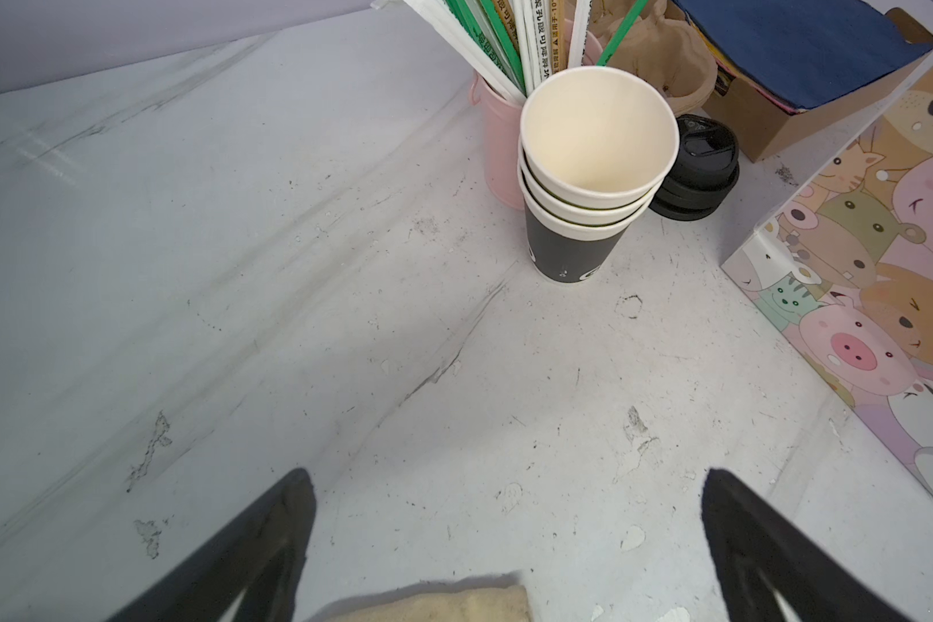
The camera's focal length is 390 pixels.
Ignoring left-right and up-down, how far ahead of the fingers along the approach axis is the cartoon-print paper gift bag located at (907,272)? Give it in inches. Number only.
5.0
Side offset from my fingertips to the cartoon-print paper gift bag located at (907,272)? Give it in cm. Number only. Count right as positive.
21.5
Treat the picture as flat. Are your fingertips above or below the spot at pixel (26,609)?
above
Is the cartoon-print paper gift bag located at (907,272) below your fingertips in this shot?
no
